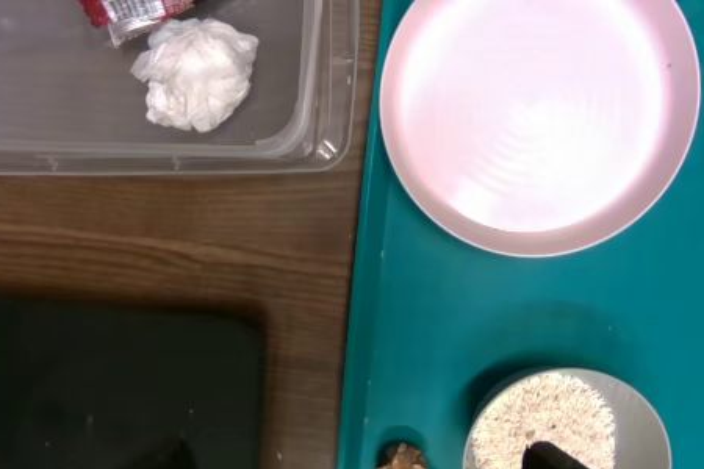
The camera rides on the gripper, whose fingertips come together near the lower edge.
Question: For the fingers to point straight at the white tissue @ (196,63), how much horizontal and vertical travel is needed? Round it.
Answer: The offset is 9 cm left and 6 cm up.

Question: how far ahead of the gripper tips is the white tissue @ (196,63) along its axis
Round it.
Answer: The white tissue @ (196,63): 25 cm.

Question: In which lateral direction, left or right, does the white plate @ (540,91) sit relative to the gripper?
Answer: Right for the white plate @ (540,91).

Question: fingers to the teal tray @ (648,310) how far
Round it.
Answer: 30 cm away.

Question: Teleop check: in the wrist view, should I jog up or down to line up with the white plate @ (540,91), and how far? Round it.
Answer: Approximately 4 cm up.

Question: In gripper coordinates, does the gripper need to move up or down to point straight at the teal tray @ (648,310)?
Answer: In gripper coordinates, pointing straight at the teal tray @ (648,310) requires the gripper to move down.

